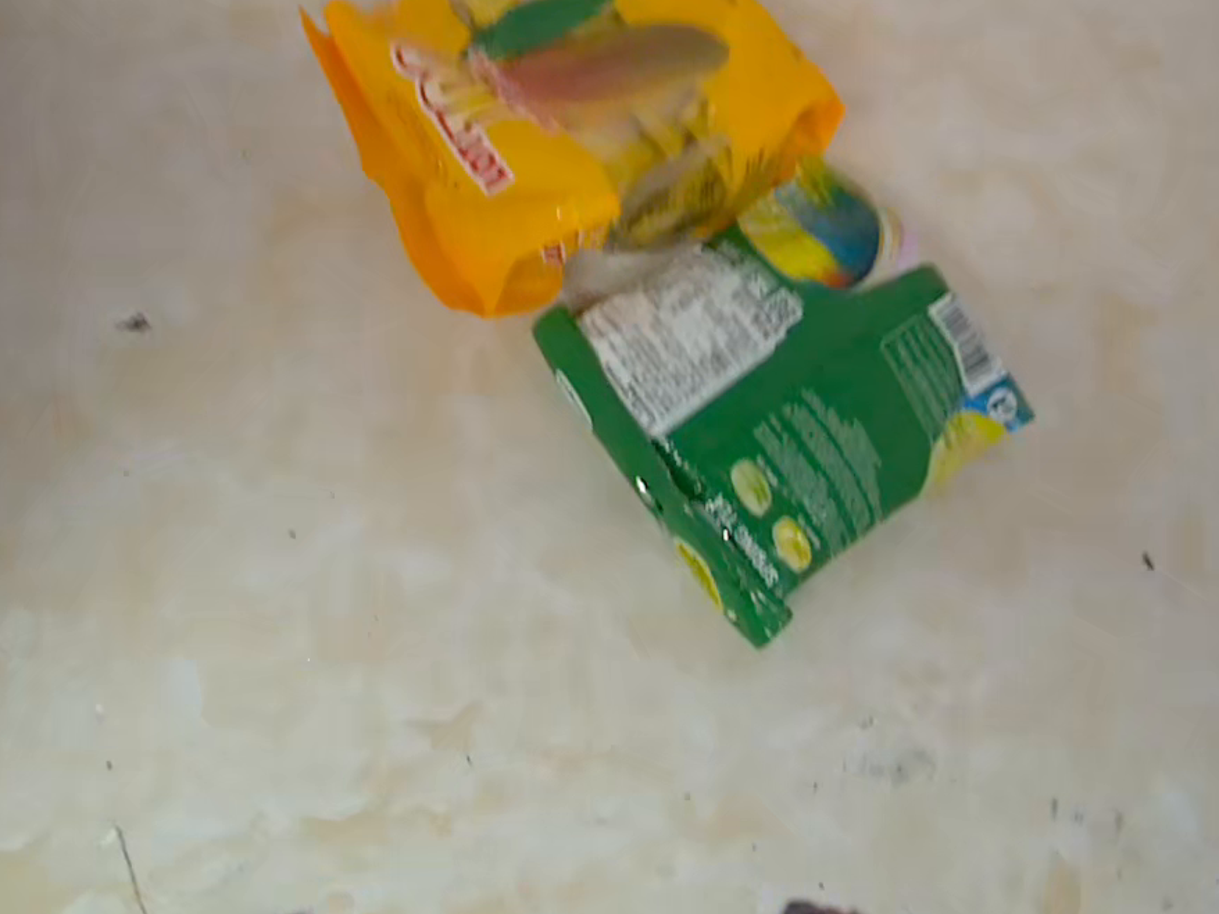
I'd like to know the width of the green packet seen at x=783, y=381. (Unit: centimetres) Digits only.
13.8

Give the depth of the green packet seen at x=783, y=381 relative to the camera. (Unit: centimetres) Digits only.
33.7

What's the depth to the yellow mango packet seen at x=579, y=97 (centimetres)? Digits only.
34.0

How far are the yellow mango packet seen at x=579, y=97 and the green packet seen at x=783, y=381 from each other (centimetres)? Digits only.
12.1

